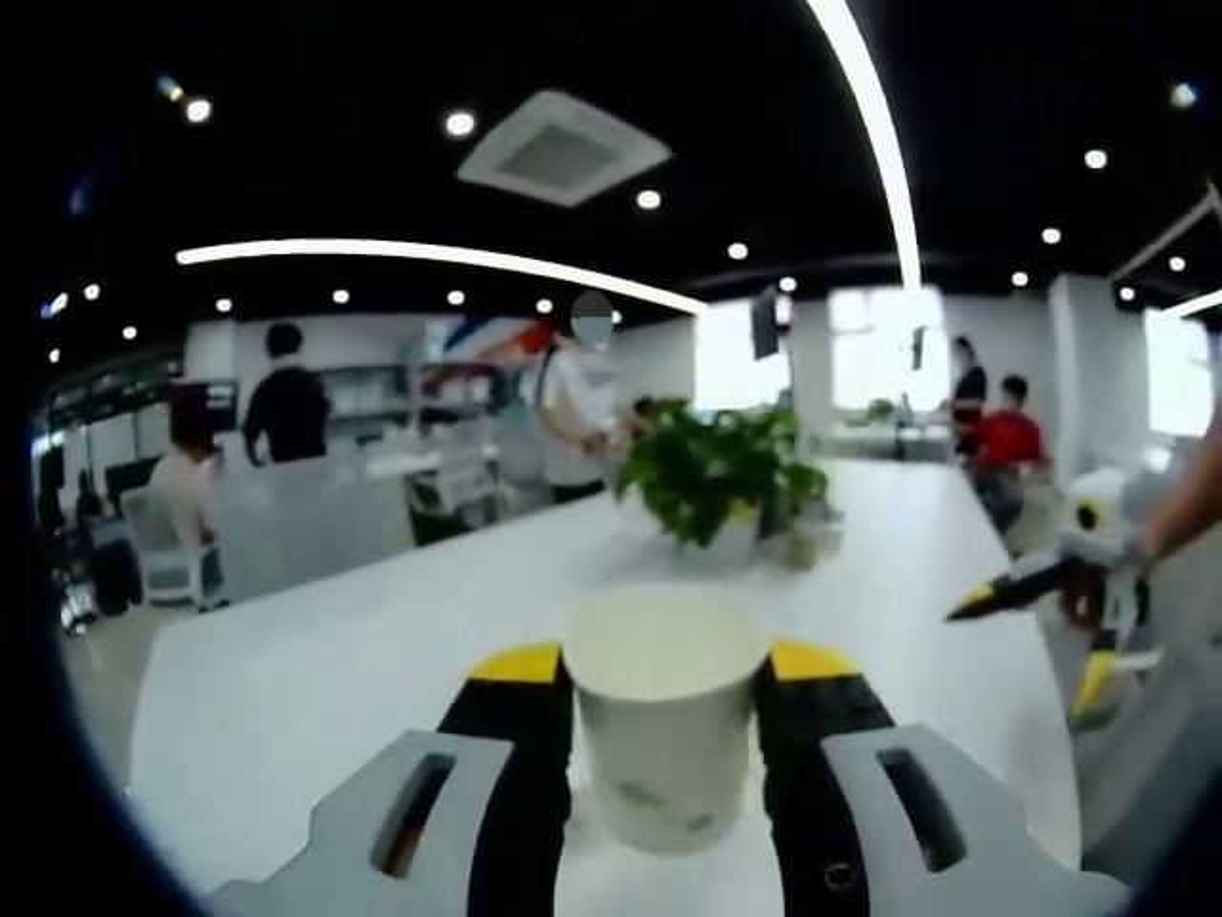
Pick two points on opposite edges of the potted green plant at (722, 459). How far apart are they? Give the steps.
Actual size: about 21.8 cm
Edges: (717, 535), (726, 411)
Size in pixels = sqrt((726 - 717)^2 + (535 - 411)^2) = 124 px
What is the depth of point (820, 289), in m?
4.848
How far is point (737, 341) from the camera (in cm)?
556.5
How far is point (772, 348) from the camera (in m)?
1.988
